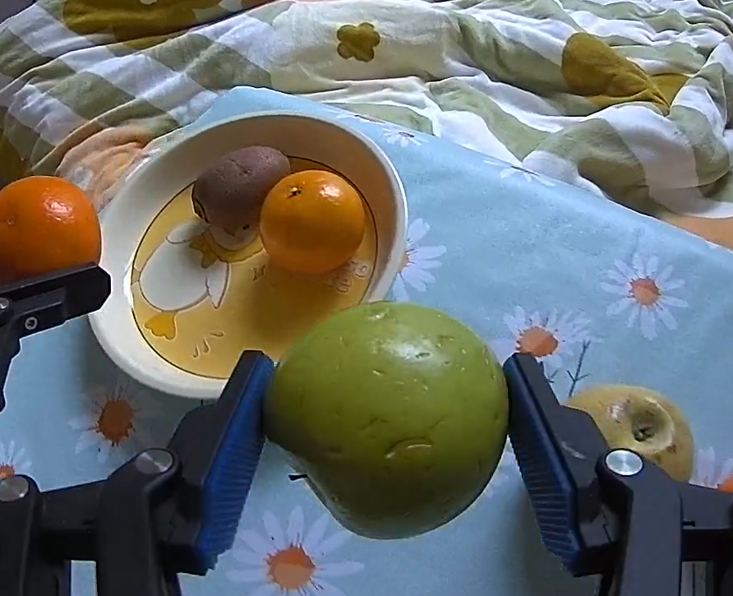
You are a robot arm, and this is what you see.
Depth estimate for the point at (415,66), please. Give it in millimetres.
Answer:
About 652 millimetres.
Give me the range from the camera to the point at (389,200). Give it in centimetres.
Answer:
It's about 28.1 centimetres away.
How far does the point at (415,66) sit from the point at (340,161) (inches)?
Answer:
Around 16.4 inches, point to point.
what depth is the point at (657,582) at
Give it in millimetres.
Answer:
About 52 millimetres.
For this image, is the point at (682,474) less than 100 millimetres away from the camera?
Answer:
no
